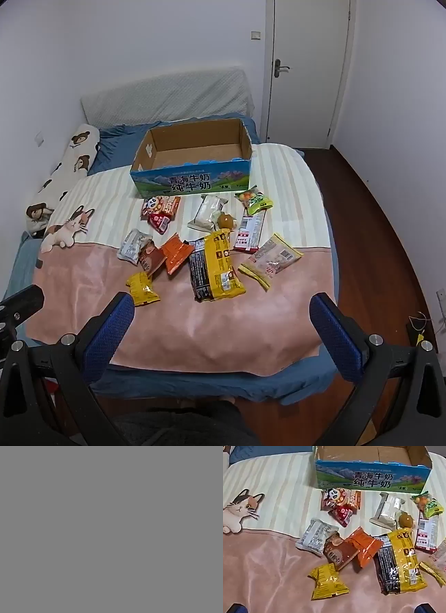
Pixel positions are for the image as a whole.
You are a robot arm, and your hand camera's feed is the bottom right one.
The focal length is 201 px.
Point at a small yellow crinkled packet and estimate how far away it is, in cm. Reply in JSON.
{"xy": [329, 582], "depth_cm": 44.7}
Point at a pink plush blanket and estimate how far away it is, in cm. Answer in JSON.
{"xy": [270, 585], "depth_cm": 45.9}
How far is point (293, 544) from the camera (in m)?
0.51
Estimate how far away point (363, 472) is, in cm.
53.3
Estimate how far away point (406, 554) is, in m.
0.47
